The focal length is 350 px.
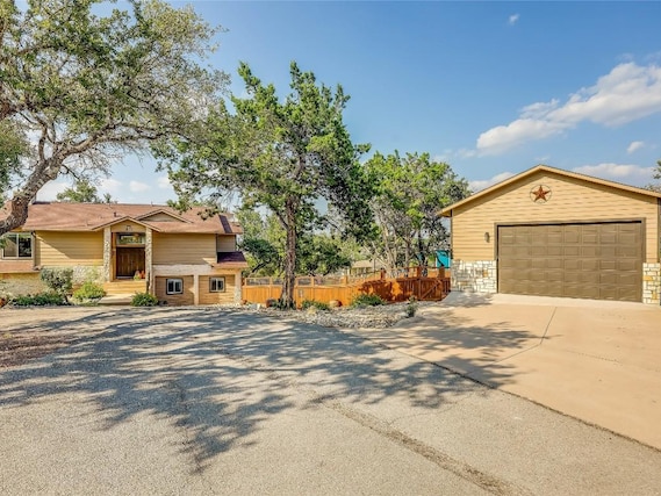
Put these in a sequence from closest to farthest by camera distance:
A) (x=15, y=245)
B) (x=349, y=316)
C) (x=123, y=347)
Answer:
(x=123, y=347)
(x=349, y=316)
(x=15, y=245)

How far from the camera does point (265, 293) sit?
68.7 ft

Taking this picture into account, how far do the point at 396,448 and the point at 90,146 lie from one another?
903 cm

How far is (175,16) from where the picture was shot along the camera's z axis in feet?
24.5

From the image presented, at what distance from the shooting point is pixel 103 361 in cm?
548

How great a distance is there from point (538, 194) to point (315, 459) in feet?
40.4

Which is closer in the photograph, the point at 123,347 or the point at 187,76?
the point at 123,347

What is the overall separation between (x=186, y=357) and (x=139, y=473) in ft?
10.9

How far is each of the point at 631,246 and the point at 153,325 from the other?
13949 millimetres

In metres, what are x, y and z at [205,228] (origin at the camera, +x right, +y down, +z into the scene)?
(-7.63, -1.20, 20.84)

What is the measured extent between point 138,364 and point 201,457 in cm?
313

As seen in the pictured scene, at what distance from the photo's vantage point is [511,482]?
279cm

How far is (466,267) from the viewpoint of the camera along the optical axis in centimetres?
1337

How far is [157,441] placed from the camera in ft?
10.4

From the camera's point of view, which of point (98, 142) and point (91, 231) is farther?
point (91, 231)

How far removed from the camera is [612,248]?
1123 centimetres

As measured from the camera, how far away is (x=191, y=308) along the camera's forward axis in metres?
13.4

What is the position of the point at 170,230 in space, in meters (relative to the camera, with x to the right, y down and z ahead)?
(-9.36, -1.02, 19.93)

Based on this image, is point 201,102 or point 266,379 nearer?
point 266,379

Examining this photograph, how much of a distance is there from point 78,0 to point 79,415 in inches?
263

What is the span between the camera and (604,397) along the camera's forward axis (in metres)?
4.38

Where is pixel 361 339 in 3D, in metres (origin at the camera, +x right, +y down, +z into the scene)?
(0.64, 1.91, 7.30)

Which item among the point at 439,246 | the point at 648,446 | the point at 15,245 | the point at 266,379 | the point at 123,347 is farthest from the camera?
the point at 439,246
